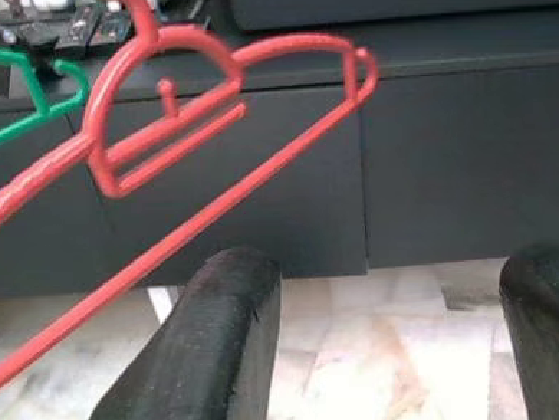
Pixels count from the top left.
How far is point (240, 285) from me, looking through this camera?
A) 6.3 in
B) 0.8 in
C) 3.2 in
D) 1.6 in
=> C
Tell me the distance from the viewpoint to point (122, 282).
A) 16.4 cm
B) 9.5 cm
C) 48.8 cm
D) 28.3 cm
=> D
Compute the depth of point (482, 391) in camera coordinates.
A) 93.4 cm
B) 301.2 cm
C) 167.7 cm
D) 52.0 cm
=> A
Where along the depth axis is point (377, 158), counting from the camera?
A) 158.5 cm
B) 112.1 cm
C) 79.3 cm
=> C
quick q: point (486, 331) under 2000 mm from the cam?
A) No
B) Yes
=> B
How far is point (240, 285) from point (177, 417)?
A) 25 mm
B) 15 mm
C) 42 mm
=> A
